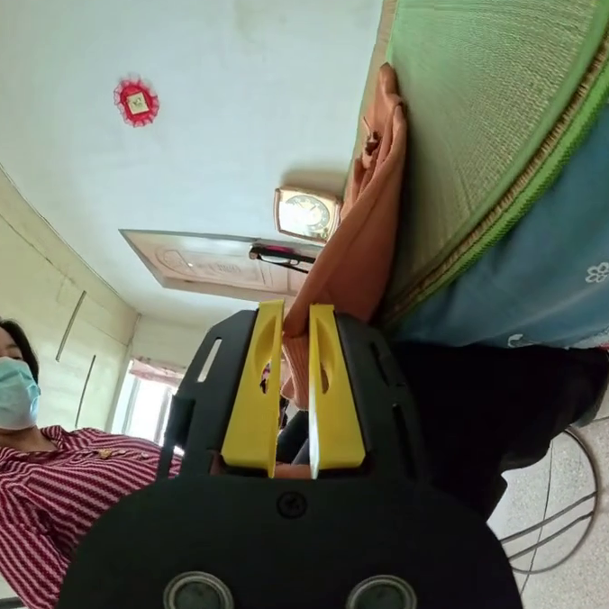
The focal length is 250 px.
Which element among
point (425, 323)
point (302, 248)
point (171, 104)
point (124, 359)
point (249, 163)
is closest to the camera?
point (425, 323)

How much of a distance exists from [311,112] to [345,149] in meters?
0.250

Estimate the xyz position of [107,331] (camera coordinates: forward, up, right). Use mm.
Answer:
(2974, -372, -2851)

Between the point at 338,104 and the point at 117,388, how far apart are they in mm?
4537

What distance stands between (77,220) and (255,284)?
1906mm

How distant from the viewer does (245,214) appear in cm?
159.4

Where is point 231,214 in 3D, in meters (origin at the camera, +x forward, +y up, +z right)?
(1.602, 0.607, -0.486)

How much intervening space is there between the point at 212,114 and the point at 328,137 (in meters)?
0.570

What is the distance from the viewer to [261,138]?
108.0 cm

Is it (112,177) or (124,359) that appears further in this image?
(124,359)

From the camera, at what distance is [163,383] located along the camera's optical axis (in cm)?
331.3

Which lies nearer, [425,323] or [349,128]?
[425,323]

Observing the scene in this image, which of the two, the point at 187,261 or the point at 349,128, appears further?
the point at 187,261

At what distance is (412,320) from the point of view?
10.71 inches

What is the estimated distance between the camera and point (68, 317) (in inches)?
86.49

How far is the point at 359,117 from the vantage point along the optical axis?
0.909 meters

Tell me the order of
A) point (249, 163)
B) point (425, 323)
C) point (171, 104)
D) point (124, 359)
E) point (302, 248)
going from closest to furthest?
point (425, 323) → point (171, 104) → point (249, 163) → point (302, 248) → point (124, 359)

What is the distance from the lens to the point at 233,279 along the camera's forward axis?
8.274ft

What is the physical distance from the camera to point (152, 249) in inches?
82.95

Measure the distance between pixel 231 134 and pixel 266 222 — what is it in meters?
0.656

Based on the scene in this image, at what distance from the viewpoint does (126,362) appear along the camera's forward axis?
339.5 cm

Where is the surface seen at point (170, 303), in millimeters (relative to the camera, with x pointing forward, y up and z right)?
(3153, 26, -1825)

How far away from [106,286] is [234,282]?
6.600ft
